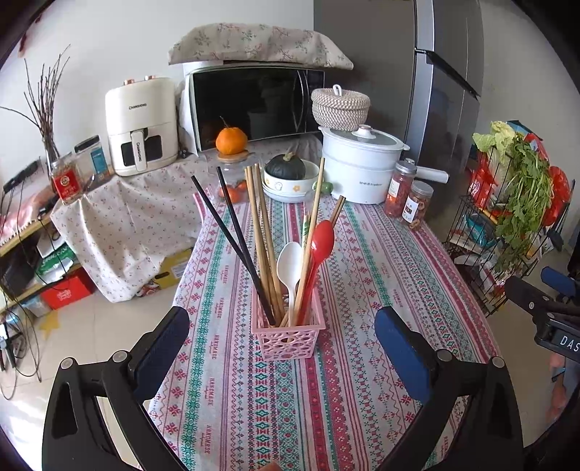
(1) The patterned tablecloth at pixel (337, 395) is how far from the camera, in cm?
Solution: 24.2 cm.
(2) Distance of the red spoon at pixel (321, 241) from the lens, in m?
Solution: 0.239 m.
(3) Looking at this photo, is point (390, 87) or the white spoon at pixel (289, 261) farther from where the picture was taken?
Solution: Point (390, 87).
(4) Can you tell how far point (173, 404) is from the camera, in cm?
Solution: 21.5 cm.
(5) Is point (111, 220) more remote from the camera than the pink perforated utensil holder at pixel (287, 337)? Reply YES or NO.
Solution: YES.
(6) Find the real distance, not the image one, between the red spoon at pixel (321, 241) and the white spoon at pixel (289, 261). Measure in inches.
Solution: 1.8 in.
